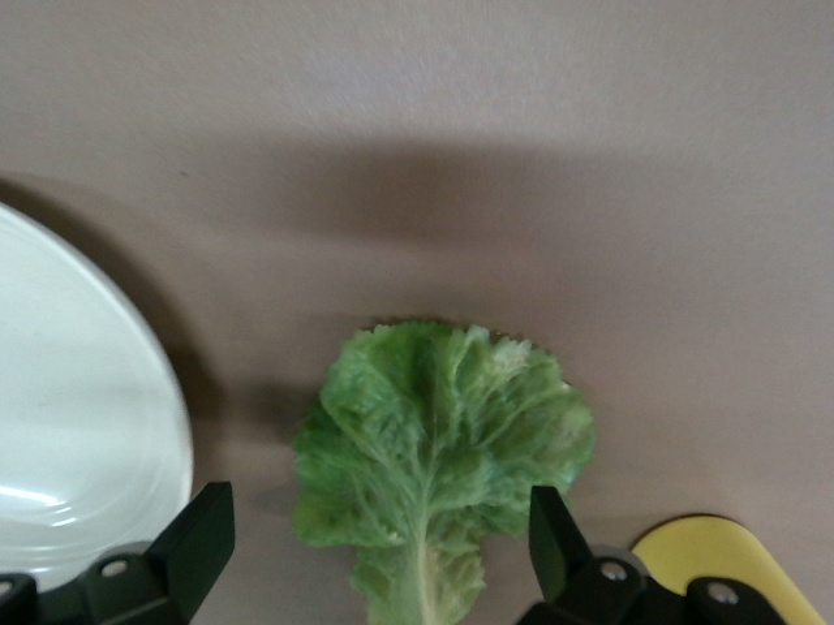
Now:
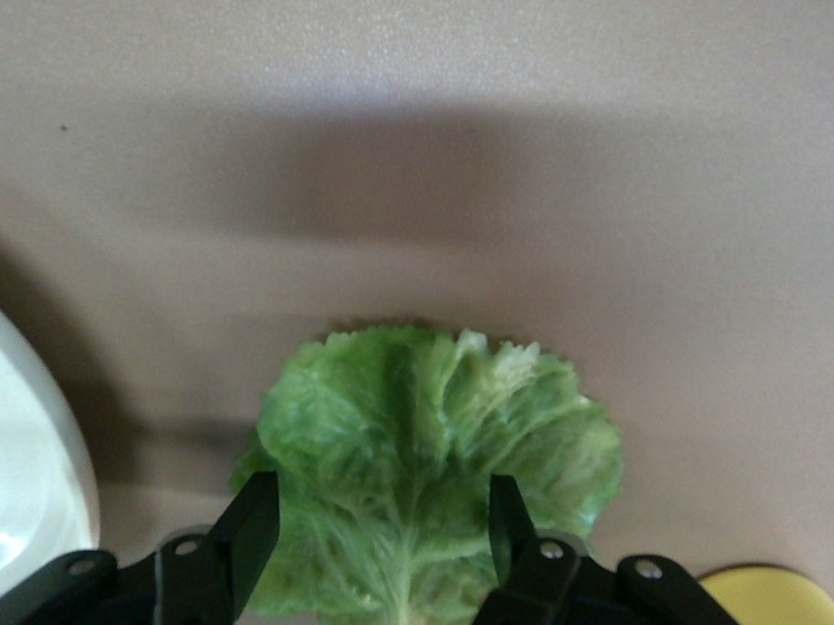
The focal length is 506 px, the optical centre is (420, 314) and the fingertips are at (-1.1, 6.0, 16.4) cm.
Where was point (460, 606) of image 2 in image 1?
[465, 543]
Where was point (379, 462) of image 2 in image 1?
[407, 427]
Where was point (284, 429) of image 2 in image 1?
[341, 394]
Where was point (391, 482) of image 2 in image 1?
[415, 443]
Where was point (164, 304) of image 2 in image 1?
[246, 300]
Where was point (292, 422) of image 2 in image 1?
[347, 389]
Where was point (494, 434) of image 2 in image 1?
[496, 410]
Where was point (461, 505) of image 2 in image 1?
[469, 466]
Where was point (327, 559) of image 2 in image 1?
[363, 504]
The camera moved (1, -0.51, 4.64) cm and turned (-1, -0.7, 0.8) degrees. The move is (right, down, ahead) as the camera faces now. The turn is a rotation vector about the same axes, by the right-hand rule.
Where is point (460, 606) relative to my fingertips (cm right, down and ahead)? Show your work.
In image 1: (465, 543)
Lens distortion: small
Corrected for the turn = (465, 543) rotated by (1, 0.7, -0.8) degrees = (474, 532)
Shift in y = 532 - 606 = -74 px
Pixels from centre = 532 - 314 = 218 px
Depth = (focal length * move down - pixels from centre * move ahead) / shift = (506 * (-0.51) - 218 * 4.64) / (-74) = (-258.06 - 1011.52) / (-74) = -1269.58 / (-74) = 17.2 cm
Right of the camera = (x - centre x) * depth / focal length = (460 - 420) * 17.2 / 506 = 1.4 cm
Down from the camera = (y - centre y) * depth / focal length = (606 - 314) * 17.2 / 506 = 9.9 cm
From the fingertips = (right, down, depth) - fingertips = (1.4, 9.9, 17.2) - (-1.1, 6.0, 16.4) = (2.5, 3.9, 0.8) cm
Between the fingers? no
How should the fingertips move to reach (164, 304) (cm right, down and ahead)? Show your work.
In image 1: (246, 300)
Lens distortion: small
Corrected for the turn = (246, 300) rotated by (1, 0.7, -0.8) degrees = (253, 294)
Shift in x = 253 - 164 = 89 px
Pixels from centre = 253 - 420 = -167 px
Depth = (focal length * move right - pixels from centre * move ahead) / shift = (506 * 1 - (-167) * 4.64) / 89 = (506 - (-774.88)) / 89 = 1280.88 / 89 = 14.4 cm
Right of the camera = (x - centre x) * depth / focal length = (164 - 420) * 14.4 / 506 = -7.3 cm
Down from the camera = (y - centre y) * depth / focal length = (304 - 314) * 14.4 / 506 = -0.3 cm
From the fingertips = (right, down, depth) - fingertips = (-7.3, -0.3, 14.4) - (-1.1, 6.0, 16.4) = (-6.2, -6.3, -2.0) cm
Between the fingers? no
